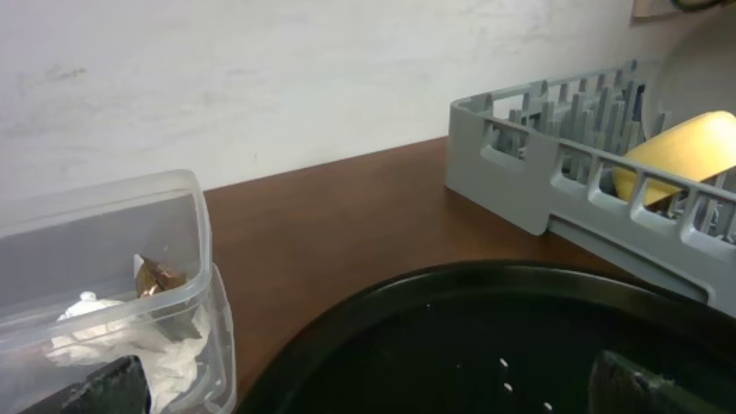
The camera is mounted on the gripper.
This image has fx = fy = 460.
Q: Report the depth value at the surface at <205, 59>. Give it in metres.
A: 0.548 metres
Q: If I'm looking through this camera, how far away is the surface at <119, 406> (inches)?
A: 3.3 inches
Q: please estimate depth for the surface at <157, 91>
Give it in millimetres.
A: 540 millimetres
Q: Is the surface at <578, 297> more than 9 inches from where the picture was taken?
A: yes
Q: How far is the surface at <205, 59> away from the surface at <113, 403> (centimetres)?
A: 53.2 centimetres
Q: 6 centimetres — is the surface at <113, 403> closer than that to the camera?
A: no
